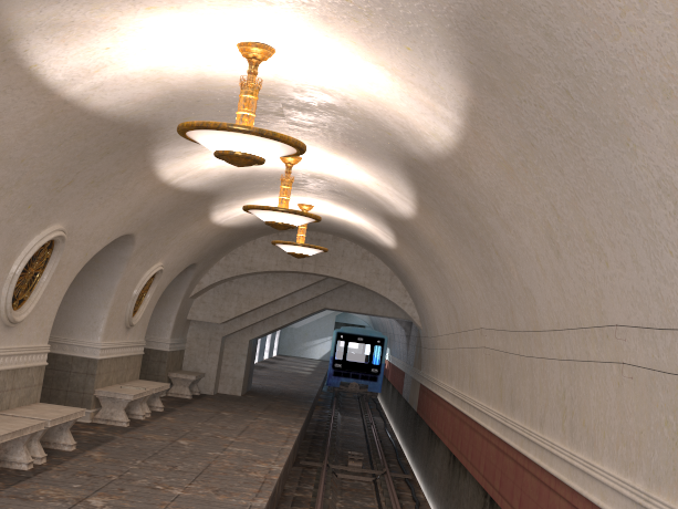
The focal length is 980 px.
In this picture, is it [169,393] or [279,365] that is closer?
[169,393]

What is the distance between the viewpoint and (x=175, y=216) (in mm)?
15019

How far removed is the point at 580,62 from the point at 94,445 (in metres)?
10.1

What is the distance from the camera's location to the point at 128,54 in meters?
7.70

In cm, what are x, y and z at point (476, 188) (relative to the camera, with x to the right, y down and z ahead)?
(119, -57, 846)

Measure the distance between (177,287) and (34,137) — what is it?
12639 mm

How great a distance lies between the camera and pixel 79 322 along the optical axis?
15.4 meters

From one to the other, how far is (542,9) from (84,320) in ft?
39.8

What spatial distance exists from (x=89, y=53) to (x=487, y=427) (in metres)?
6.69

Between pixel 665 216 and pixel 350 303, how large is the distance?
19.8m

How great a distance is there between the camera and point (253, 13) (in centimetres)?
687

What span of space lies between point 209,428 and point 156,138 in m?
7.28

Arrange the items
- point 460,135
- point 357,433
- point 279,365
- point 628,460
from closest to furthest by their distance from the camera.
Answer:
point 628,460
point 460,135
point 357,433
point 279,365

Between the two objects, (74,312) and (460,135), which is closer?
(460,135)

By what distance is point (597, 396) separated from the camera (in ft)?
22.4

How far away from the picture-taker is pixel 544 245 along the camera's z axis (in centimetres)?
736

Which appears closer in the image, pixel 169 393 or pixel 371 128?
pixel 371 128

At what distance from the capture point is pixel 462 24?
212 inches

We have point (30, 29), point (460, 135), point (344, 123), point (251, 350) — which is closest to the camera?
point (30, 29)

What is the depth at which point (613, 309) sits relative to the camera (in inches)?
241

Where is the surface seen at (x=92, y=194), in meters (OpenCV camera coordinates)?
(-2.77, -0.68, 11.15)

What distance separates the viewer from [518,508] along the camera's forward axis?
941 centimetres

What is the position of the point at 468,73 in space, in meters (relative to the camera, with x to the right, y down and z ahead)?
(0.81, -1.13, 6.07)
